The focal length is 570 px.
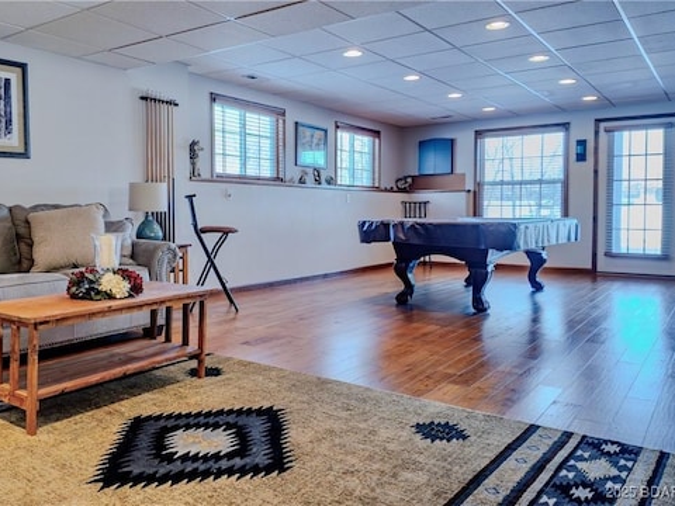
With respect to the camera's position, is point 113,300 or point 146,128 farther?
point 146,128

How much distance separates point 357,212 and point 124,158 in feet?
13.2

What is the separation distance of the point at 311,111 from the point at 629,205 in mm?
4543

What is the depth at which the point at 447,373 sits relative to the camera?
3.12 meters

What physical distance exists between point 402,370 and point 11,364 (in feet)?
6.32

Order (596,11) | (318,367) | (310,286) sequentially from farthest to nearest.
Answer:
1. (310,286)
2. (596,11)
3. (318,367)

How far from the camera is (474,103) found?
24.4ft

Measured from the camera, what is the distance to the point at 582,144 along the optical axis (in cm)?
809

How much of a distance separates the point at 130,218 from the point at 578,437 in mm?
3921

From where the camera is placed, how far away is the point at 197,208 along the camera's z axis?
573cm

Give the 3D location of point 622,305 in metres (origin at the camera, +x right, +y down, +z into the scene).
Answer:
(2.66, 0.49, 5.35)

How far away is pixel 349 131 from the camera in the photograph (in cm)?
829

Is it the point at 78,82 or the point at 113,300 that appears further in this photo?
the point at 78,82

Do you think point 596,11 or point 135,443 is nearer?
point 135,443

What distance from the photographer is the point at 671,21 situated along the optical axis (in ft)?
13.9

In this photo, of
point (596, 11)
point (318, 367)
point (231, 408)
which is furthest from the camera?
point (596, 11)

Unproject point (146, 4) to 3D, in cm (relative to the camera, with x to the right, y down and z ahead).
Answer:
(-116, -151, 341)

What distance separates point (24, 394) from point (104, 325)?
1.40 m

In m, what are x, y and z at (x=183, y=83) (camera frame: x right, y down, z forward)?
(-1.51, -1.66, 5.52)

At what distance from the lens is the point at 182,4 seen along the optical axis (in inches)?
135

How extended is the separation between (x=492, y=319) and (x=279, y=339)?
5.96 feet

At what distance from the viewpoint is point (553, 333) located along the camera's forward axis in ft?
13.4

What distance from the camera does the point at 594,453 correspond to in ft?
6.80
